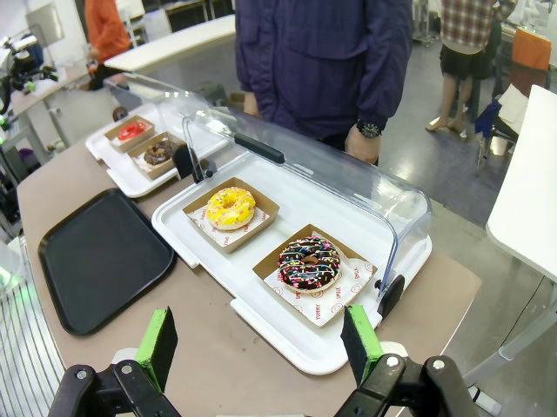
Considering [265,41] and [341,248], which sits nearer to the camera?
[341,248]

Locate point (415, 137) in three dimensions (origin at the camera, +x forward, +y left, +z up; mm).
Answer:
(2345, -1113, 631)

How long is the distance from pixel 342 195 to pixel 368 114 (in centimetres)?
42.3

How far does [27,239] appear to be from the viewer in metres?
0.616

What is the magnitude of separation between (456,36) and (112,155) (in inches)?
86.70

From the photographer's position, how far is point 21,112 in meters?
1.288

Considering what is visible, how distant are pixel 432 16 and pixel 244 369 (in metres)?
4.860

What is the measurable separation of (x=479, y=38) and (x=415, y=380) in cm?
241.4

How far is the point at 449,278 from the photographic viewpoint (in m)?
0.454

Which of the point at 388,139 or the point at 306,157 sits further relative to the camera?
the point at 388,139

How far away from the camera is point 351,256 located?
0.478m

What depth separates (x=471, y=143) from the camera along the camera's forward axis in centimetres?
221.9

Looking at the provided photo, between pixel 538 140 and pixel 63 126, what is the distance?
2.993m

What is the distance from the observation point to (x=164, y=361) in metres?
0.105

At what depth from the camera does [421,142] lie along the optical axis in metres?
2.286

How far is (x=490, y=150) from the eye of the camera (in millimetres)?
2089

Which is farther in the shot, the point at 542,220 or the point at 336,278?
the point at 542,220

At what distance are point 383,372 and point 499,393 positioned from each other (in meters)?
1.408

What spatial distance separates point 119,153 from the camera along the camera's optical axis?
0.817 metres

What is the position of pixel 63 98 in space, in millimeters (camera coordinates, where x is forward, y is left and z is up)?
(2011, 1759, 951)

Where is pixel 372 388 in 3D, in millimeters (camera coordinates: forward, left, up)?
(76, -26, -49)

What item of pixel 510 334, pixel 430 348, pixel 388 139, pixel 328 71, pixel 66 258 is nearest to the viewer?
pixel 430 348

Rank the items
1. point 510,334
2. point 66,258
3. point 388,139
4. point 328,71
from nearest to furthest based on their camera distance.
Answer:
point 66,258
point 328,71
point 510,334
point 388,139
